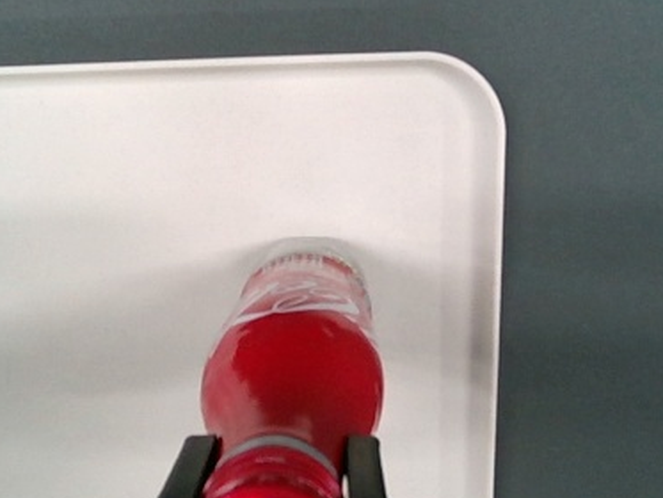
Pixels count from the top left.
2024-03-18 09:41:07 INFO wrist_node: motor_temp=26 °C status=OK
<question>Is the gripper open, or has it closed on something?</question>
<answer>Closed around a bottle</answer>
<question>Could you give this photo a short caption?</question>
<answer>Gripper holding a red bottle over a white tray</answer>
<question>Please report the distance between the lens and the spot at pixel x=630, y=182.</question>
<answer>29.6cm.</answer>
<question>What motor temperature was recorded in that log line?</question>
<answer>26 °C</answer>
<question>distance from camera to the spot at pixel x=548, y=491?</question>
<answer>33.4cm.</answer>
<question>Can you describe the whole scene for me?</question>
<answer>Seen from above, two dark gripper fingers hold the top of a red bottle with white lettering. Beneath it is a white tray with a raised rim and a rounded corner. The tray sits on a plain dark grey-green surface.</answer>
